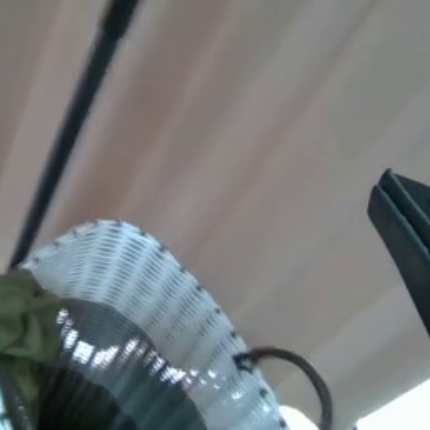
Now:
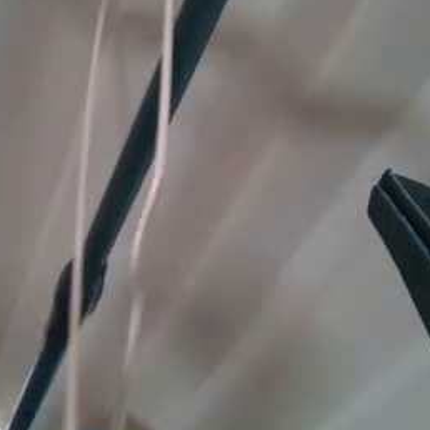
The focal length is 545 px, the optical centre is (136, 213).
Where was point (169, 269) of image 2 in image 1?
[152, 68]
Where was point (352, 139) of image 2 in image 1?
out of view
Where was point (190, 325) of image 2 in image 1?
[170, 139]
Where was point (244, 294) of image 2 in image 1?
[223, 96]
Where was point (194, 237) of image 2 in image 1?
[178, 26]
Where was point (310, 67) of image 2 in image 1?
out of view
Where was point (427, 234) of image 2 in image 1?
on the gripper
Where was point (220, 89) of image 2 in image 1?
out of view
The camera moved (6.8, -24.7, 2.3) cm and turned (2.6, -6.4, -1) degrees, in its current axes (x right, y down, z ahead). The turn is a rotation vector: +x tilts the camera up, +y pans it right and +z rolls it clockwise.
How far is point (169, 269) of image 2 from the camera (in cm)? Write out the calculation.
Same point in image 1: (152, 68)
Lens distortion: small
With the camera's turn undone = (152, 68) rotated by (-2.6, 6.4, 1) degrees = (215, 94)
Disparity in y = 94 - 269 = -175 px
Pixels from centre = 94 - 213 = -119 px
Depth = (focal length · move down - pixels from centre · move ahead) / disparity = (545 · (-24.7) - (-119) · 2.3) / (-175) = (-13461.5 - (-273.7)) / (-175) = -13187.8 / (-175) = 75.4 cm
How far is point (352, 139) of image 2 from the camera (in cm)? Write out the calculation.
Same point in image 1: out of view, so can't triangulate
Depth by eye ≈ 57.3 cm
